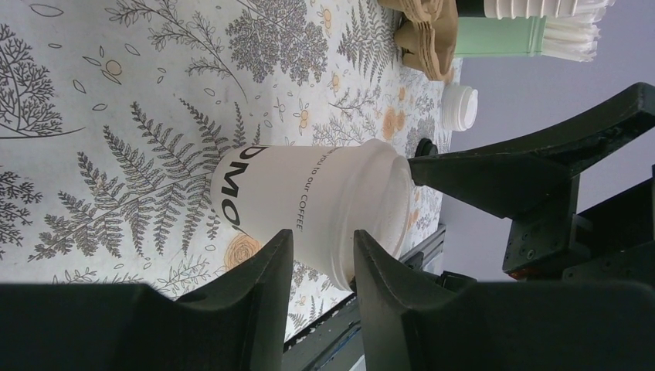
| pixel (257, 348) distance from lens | 7.4 cm |
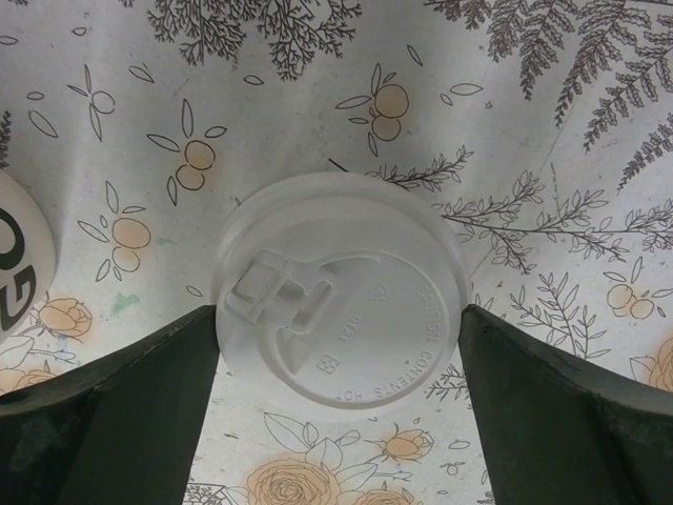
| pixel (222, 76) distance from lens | 13.3 cm |
